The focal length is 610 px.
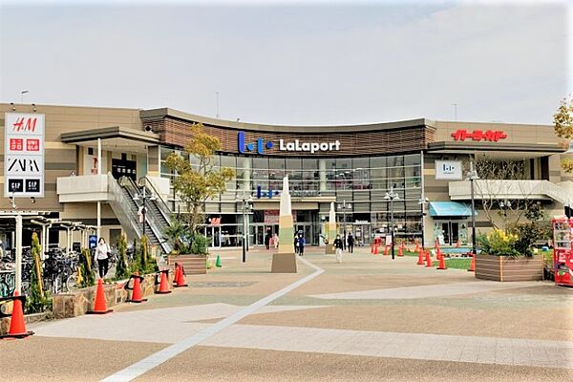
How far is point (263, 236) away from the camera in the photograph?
57.0m

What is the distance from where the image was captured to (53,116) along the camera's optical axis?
1709 inches

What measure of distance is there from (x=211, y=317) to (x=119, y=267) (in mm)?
6813

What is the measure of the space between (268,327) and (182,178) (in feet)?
59.1

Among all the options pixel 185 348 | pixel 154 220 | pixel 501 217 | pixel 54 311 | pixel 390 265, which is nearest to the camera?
pixel 185 348

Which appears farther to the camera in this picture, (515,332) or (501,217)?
(501,217)

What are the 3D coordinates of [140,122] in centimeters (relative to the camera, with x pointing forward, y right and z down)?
(4638, -1103, -517)

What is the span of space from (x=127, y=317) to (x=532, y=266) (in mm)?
12509

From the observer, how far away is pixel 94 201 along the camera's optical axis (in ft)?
133

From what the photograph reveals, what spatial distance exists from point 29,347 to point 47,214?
28.4ft

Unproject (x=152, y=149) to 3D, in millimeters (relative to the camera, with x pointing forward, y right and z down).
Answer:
(46250, -10133, -3137)

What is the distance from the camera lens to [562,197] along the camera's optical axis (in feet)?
172

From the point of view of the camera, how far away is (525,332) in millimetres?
10109

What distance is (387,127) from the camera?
55688 mm

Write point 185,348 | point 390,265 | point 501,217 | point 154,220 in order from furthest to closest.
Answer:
point 501,217 > point 154,220 > point 390,265 > point 185,348

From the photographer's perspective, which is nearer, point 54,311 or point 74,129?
point 54,311

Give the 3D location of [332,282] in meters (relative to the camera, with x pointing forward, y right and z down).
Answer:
(19.81, 1.50, 2.95)

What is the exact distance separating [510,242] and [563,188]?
3849cm

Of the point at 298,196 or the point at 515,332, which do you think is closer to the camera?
the point at 515,332

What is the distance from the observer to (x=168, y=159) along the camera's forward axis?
2958 cm

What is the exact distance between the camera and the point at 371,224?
188 feet

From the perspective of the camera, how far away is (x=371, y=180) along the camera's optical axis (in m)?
57.4

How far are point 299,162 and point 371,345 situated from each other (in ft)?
162
